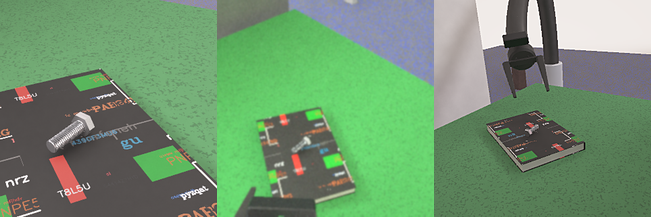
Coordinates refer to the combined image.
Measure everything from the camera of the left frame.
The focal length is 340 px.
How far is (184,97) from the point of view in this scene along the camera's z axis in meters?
0.333

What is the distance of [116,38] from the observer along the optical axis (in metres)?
0.449

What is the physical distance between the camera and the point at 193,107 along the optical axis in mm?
319

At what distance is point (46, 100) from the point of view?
29.5 centimetres

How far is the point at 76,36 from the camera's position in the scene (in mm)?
455

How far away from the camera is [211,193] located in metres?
0.214

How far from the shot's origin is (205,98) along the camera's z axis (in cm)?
33.2

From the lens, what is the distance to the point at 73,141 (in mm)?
249
